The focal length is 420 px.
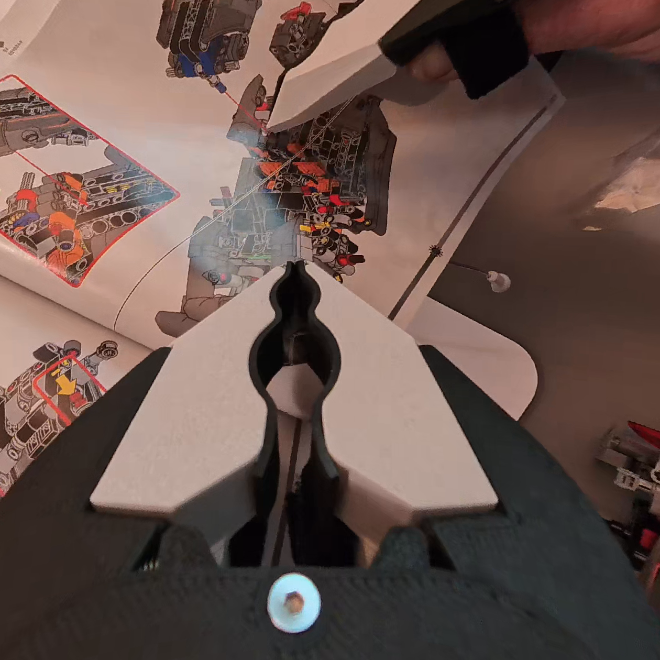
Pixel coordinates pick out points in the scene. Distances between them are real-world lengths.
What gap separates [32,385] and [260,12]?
7.22 inches

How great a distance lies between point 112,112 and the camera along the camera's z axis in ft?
0.514

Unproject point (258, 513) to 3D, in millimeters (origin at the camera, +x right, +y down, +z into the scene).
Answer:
(-14, 33, 78)

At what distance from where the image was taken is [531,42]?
0.487 feet

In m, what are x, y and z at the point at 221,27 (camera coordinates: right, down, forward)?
(-0.049, -0.135, 0.177)

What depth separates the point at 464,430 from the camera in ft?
0.258

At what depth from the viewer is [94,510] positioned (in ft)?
0.202

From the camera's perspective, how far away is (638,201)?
0.298 metres

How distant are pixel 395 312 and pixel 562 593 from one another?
11.1 cm

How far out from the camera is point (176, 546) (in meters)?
0.058

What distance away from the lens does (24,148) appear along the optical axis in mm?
141

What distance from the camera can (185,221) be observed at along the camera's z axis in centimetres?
14.8

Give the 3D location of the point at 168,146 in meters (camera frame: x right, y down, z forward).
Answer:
(-0.065, -0.073, 0.159)

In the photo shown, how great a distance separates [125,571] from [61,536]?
0.012 m

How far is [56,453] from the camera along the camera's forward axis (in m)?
0.069
